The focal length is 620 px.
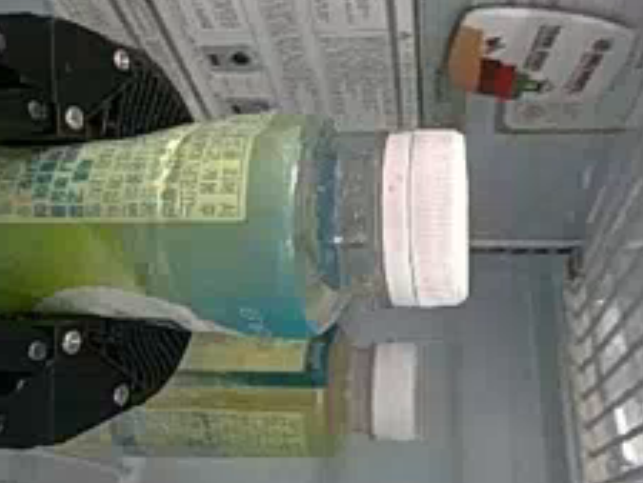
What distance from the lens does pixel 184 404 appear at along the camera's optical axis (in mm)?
248

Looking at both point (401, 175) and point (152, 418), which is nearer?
point (401, 175)

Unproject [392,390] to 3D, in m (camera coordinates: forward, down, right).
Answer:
(0.243, 0.058, 0.028)

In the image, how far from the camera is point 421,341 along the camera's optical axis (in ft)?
1.379

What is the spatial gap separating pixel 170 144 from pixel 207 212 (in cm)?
2.0

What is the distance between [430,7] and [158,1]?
103mm

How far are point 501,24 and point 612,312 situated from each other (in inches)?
7.04

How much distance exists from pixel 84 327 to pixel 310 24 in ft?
0.506

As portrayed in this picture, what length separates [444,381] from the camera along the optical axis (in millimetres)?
408

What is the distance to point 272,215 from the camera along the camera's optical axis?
131 mm

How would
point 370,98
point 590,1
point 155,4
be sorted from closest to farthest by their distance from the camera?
1. point 590,1
2. point 155,4
3. point 370,98

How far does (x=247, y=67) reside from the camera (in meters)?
0.271

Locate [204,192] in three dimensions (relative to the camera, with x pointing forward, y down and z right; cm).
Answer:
(13.5, -1.0, -2.4)

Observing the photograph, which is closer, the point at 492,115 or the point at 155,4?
the point at 155,4

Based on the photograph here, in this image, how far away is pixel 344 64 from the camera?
0.262m

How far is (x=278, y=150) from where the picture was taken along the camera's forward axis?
0.441 ft

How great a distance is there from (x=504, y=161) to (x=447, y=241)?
0.199m

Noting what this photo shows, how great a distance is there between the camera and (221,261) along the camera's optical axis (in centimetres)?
13.6

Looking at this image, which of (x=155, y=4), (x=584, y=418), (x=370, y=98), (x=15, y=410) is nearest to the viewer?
(x=15, y=410)

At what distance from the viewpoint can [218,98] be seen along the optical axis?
11.56 inches

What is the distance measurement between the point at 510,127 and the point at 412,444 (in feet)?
0.713

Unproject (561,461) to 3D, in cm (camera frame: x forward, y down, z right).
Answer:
(37.5, 13.8, 15.0)

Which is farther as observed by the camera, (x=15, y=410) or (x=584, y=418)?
(x=584, y=418)
